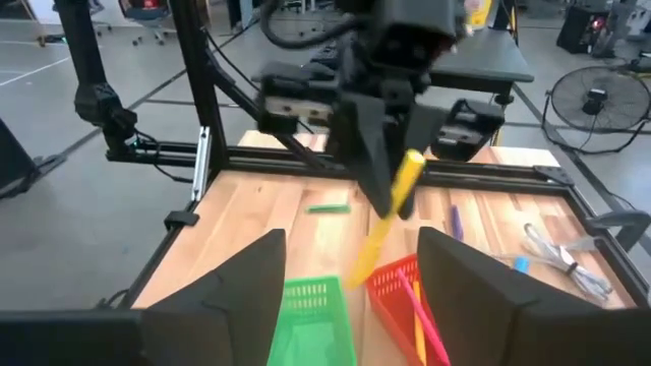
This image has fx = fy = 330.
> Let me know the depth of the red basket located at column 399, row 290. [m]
0.482 metres
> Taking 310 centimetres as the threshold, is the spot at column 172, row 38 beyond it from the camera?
Yes
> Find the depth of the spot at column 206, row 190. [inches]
27.0 inches
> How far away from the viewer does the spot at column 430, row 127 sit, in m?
0.226 metres
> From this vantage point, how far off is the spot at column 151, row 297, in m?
0.486 metres
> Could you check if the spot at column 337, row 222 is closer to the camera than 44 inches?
Yes
